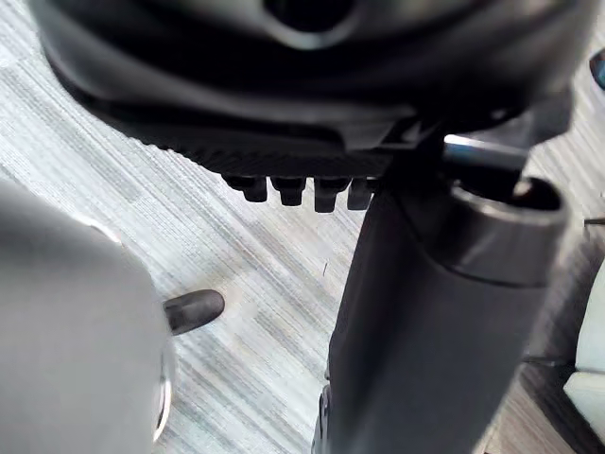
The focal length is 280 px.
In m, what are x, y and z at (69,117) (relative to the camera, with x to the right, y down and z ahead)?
(-0.449, -0.225, 0.509)

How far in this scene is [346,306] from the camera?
0.07 meters

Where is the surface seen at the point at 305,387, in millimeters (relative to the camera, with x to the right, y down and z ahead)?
(-20, 310, 595)

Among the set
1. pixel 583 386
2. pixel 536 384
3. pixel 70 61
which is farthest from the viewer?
pixel 536 384

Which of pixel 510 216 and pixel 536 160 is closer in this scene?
pixel 510 216

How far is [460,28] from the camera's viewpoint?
0.04 meters

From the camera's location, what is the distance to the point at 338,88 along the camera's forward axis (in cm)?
4.1

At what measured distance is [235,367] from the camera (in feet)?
1.82

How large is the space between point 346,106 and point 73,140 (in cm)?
66.2

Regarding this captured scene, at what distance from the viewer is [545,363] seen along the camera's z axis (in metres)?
0.77

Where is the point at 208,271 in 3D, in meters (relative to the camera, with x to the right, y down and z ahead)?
(-0.211, 0.061, 0.554)

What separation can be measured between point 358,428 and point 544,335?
1.08 m

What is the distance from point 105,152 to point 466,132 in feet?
2.12

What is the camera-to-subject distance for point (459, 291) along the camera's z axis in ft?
0.15

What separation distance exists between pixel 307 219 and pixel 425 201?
595 mm

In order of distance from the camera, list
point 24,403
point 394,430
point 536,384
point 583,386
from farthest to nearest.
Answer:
point 536,384 → point 583,386 → point 24,403 → point 394,430

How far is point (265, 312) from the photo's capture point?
584 mm

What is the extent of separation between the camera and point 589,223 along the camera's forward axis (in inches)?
40.61

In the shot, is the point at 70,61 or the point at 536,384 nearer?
the point at 70,61

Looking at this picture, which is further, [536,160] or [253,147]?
[536,160]

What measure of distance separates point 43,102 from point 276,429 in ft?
2.49

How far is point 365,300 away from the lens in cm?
6.0

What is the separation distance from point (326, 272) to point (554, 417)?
33.35 inches
